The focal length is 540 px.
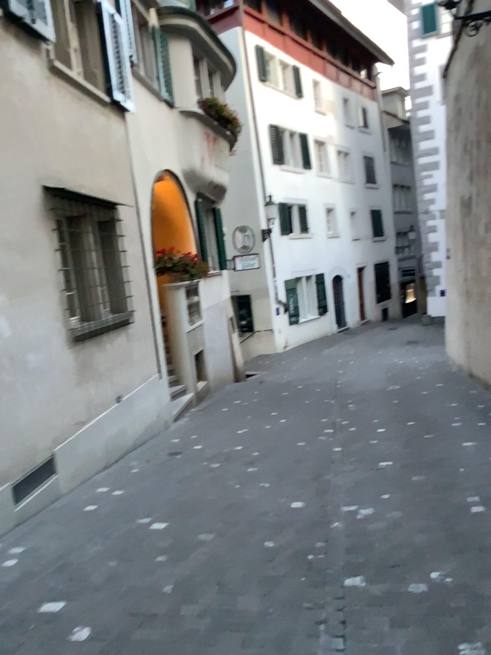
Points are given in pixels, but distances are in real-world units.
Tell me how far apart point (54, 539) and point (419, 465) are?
9.96 ft

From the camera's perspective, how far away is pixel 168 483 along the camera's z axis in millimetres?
4895

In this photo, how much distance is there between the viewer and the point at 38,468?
4594mm

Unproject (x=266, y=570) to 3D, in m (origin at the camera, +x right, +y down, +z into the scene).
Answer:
(0.12, 1.43, 3.09)

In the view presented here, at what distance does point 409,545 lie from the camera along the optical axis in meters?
3.23

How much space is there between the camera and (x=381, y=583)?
2816 millimetres

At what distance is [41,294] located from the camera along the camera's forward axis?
4.80 m

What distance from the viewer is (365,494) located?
4.25 metres

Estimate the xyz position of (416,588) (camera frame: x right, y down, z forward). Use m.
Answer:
(0.87, 1.35, 2.72)

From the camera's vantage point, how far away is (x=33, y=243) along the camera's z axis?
15.5 feet

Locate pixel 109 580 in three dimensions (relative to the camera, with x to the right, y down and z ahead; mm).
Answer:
(-759, 1470, 3055)

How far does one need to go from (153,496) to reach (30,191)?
2814 mm

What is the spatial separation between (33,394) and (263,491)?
210 centimetres

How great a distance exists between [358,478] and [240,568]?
1.83m

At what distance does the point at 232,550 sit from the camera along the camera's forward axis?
3387 mm

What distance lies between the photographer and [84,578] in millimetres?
3109
